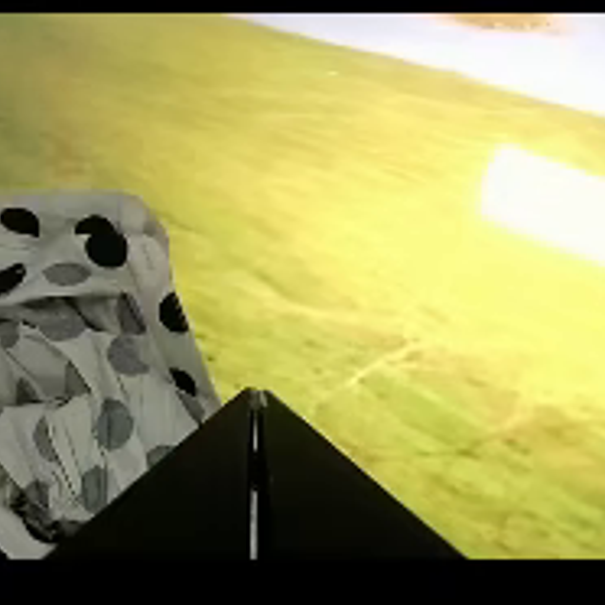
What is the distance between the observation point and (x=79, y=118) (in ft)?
1.829

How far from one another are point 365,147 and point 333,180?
0.031 meters

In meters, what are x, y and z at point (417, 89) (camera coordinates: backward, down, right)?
(-0.513, -0.143, 0.077)

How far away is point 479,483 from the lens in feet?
1.453

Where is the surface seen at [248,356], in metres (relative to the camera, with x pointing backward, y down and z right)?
(-0.487, 0.035, -0.035)

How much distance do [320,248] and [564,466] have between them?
199mm

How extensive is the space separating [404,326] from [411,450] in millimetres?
77

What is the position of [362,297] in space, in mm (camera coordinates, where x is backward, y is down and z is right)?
(-485, -3, 39)

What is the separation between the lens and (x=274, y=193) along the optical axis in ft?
1.687

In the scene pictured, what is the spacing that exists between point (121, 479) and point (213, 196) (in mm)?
208

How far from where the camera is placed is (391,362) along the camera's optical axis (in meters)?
0.470

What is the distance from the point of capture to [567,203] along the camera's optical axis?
47.6 cm

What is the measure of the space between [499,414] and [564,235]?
4.63 inches

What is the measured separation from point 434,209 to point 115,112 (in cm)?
24.7

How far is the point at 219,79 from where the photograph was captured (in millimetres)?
545

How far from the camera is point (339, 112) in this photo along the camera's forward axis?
52.0 centimetres

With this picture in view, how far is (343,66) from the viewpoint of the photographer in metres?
0.528

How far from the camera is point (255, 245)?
0.507 m
